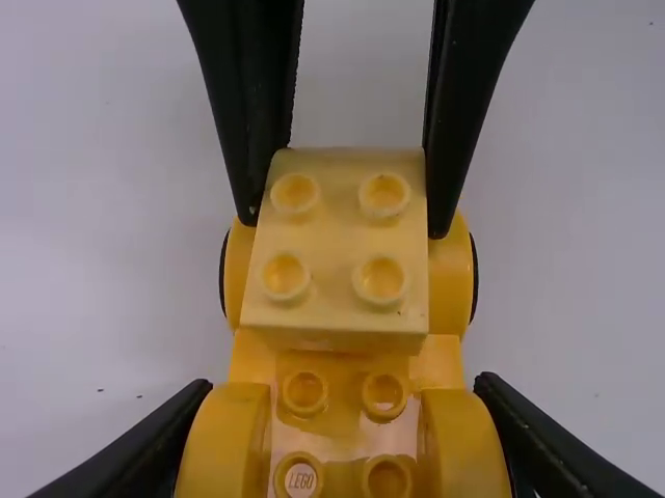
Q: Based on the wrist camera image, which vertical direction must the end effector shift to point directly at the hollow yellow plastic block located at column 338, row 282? Up
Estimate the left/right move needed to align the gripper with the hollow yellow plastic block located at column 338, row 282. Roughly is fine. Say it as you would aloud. One millimetre left
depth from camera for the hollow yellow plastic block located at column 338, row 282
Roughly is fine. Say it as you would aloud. Seventy-six millimetres
